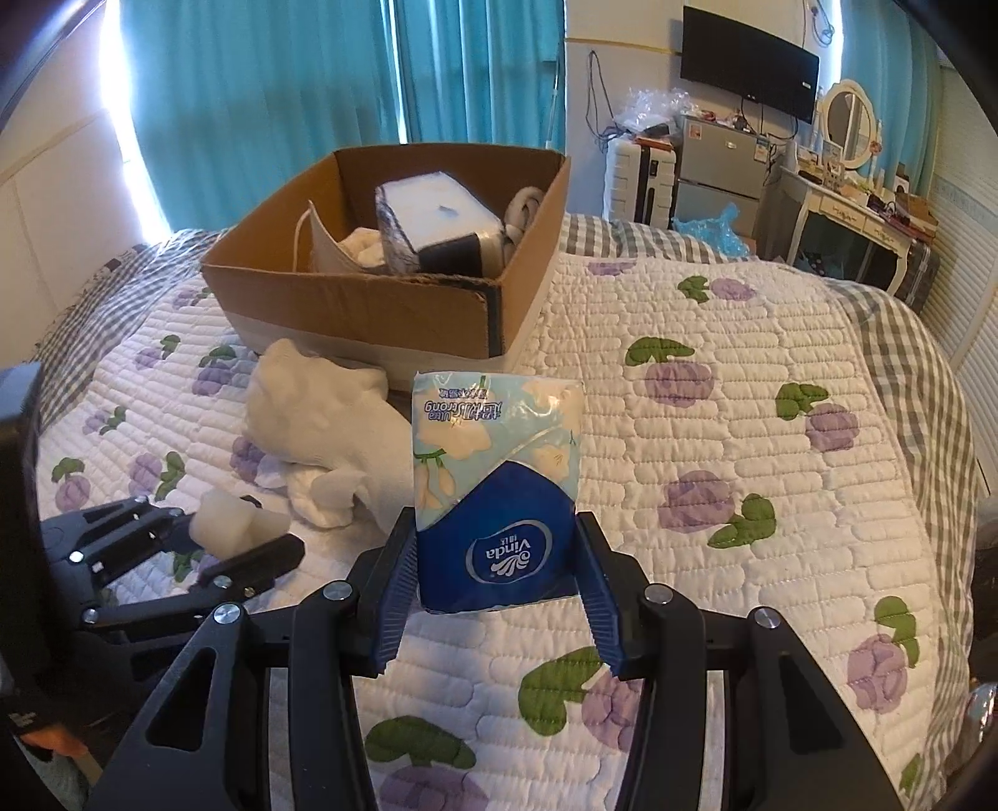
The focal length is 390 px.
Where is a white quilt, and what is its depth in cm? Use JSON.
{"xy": [743, 463], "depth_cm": 19.3}
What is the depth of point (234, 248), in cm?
21.0
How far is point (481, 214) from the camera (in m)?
0.166
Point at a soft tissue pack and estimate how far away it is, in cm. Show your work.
Location: (493, 440)
Opposite edges: (415, 492), (577, 492)
Span in the image = 577 − 415 = 162 px
Real span ≈ 4.5 cm
Distance = focal length × real span / span in the image = 390 × 4.5 / 162 = 10.8 cm
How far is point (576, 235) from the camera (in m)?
0.369
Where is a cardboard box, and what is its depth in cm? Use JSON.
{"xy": [406, 325], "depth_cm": 18.1}
